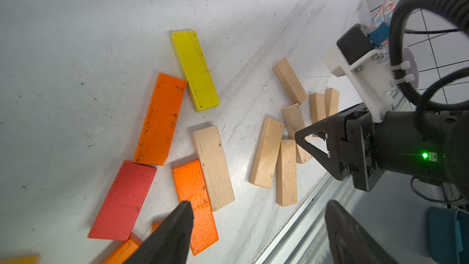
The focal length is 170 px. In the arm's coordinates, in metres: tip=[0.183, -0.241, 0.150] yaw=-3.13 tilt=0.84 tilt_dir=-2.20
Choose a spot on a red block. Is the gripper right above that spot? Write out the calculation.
Red block: pixel (123, 202)
Spot straight below the gripper: (196, 175)
Offset right in the picture ≈ -0.063 m
Offset up in the picture ≈ -0.016 m
Picture right, in the arm's axes = (cos(yaw), sin(yaw)) = (cos(-3.13), sin(-3.13)) = (-1.000, -0.012)
Picture up, in the arm's axes = (-sin(yaw), cos(yaw)) = (0.012, -1.000)
Move = offset right × picture right + offset up × picture up = -0.063 × (-1.000, -0.012) + (-0.016) × (0.012, -1.000) = (0.063, 0.017) m
Goal = tip + move = (0.183, -0.241) + (0.063, 0.017) = (0.246, -0.224) m
Distance to move = √(0.063² + 0.017²) = 0.065 m
Lined up (within 0.02 m)? 0.065 ≥ 0.02, so no
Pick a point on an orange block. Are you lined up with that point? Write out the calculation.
Orange block: pixel (187, 174)
Spot straight below the gripper: (196, 175)
Offset right in the picture ≈ -0.010 m
Offset up in the picture ≈ 0.001 m
Picture right, in the arm's axes = (cos(yaw), sin(yaw)) = (cos(-3.13), sin(-3.13)) = (-1.000, -0.012)
Picture up, in the arm's axes = (-sin(yaw), cos(yaw)) = (0.012, -1.000)
Move = offset right × picture right + offset up × picture up = -0.010 × (-1.000, -0.012) + 0.001 × (0.012, -1.000) = (0.010, -0.001) m
Goal = tip + move = (0.183, -0.241) + (0.010, -0.001) = (0.193, -0.242) m
Distance to move = √(0.010² + (-0.001)²) = 0.010 m
Lined up (within 0.02 m)? 0.010 < 0.02, so yes
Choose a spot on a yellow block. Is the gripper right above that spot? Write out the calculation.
Yellow block: pixel (187, 47)
Spot straight below the gripper: (196, 175)
Offset right in the picture ≈ -0.018 m
Offset up in the picture ≈ 0.136 m
Picture right, in the arm's axes = (cos(yaw), sin(yaw)) = (cos(-3.13), sin(-3.13)) = (-1.000, -0.012)
Picture up, in the arm's axes = (-sin(yaw), cos(yaw)) = (0.012, -1.000)
Move = offset right × picture right + offset up × picture up = -0.018 × (-1.000, -0.012) + 0.136 × (0.012, -1.000) = (0.020, -0.136) m
Goal = tip + move = (0.183, -0.241) + (0.020, -0.136) = (0.203, -0.377) m
Distance to move = √(0.020² + (-0.136)²) = 0.137 m
Lined up (within 0.02 m)? 0.137 ≥ 0.02, so no
